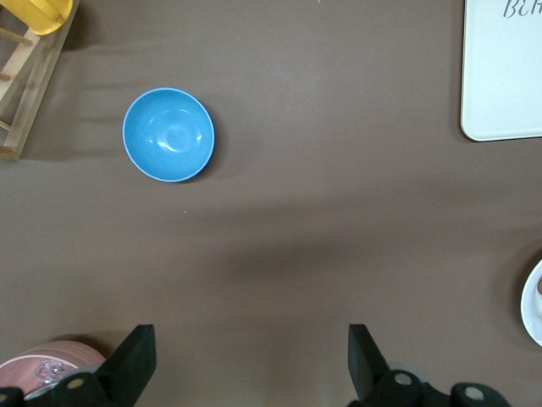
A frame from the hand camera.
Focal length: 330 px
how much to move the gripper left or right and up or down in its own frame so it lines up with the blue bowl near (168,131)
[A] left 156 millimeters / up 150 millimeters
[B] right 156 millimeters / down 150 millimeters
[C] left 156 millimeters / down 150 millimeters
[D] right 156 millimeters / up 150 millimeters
[A] left 156 millimeters / up 150 millimeters
